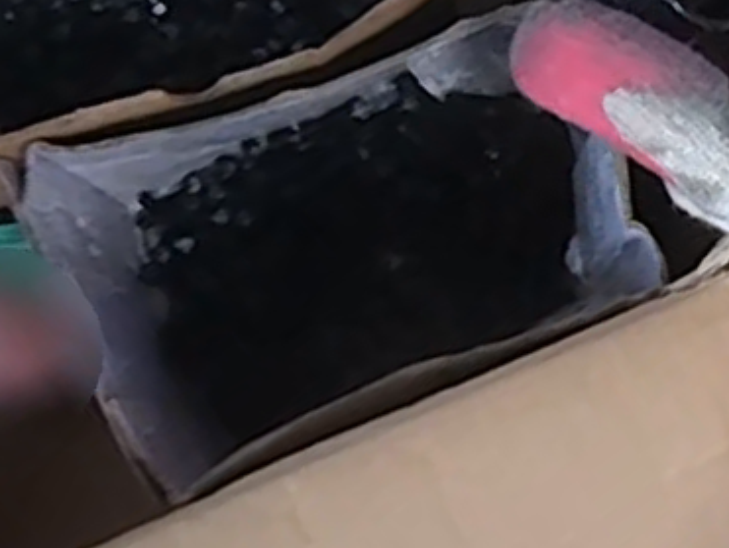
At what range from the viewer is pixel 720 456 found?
31.6 cm

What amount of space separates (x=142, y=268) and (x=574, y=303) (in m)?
0.168

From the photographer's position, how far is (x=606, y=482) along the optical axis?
12.50 inches

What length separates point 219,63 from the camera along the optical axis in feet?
1.475

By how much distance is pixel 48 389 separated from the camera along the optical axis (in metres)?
0.438

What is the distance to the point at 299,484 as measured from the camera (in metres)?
0.325

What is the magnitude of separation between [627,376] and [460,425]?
4.8 cm

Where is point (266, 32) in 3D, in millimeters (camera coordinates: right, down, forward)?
(-37, -93, 451)

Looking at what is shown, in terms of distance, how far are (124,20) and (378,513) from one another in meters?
0.240

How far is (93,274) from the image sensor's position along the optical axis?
40.5 cm

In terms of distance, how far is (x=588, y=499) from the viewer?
317 millimetres

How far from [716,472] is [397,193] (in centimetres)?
17.7

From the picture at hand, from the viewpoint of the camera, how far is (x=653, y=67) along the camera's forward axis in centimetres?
21.1

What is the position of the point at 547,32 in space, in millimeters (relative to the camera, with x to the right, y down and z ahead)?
(35, -46, 219)

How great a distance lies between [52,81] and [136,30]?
0.122 ft

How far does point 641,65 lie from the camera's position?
21.1 cm

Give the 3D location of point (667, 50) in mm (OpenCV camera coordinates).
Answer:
(56, -42, 212)

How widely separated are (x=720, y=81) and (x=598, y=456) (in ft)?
0.453
